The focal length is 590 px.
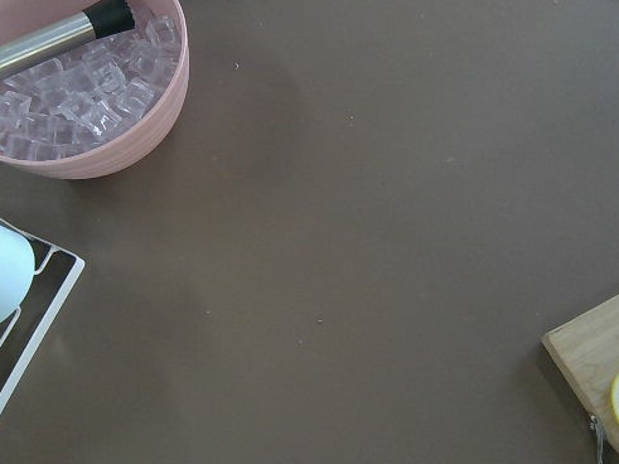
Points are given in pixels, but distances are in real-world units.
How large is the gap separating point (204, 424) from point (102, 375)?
3.61 inches

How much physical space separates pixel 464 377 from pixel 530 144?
0.206 m

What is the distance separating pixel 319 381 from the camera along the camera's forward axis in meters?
0.448

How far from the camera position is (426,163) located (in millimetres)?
504

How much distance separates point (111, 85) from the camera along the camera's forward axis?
47.8cm

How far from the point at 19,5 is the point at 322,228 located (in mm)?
317

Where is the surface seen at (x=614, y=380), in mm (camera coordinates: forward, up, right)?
(415, -103, 212)

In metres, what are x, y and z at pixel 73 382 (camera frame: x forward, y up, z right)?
(0.459, -0.119, -0.186)

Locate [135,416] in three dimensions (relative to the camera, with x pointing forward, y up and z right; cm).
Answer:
(44.7, -14.1, -13.3)

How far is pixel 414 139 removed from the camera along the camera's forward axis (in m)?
0.512

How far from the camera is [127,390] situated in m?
0.455

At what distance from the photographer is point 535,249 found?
18.58 inches

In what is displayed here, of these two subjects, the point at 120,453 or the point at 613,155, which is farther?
the point at 613,155

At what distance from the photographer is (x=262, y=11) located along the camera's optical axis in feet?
1.869

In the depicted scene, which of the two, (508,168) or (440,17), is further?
(440,17)

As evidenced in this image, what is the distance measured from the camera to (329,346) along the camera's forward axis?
456 mm

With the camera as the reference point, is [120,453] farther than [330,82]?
No

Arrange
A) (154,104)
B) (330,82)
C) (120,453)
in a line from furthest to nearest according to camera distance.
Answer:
(330,82)
(154,104)
(120,453)

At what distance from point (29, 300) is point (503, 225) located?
395 mm

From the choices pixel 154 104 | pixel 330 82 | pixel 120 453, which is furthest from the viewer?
pixel 330 82

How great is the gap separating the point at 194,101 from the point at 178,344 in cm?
22.4

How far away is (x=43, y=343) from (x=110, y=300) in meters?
0.062

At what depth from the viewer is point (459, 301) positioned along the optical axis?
1.514 feet
